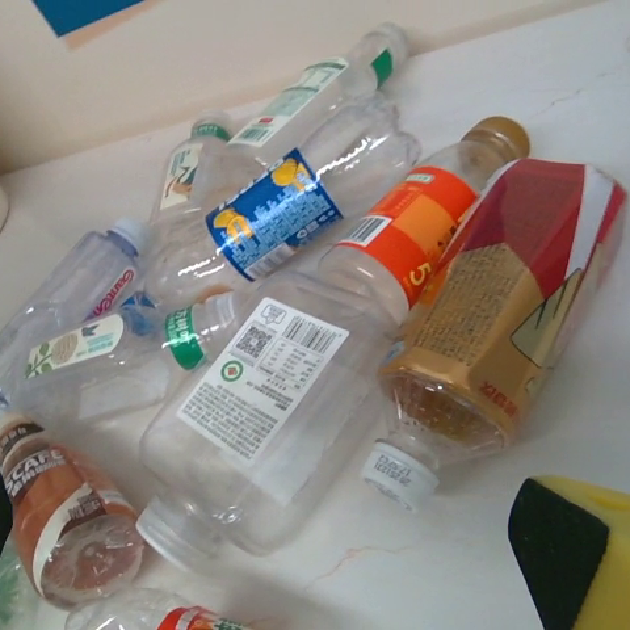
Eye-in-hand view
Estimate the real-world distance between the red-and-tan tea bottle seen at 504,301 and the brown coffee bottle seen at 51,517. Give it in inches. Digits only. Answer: 9
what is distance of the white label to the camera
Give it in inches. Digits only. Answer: 10
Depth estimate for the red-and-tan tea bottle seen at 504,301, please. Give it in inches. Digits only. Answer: 9
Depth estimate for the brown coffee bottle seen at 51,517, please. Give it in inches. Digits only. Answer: 10
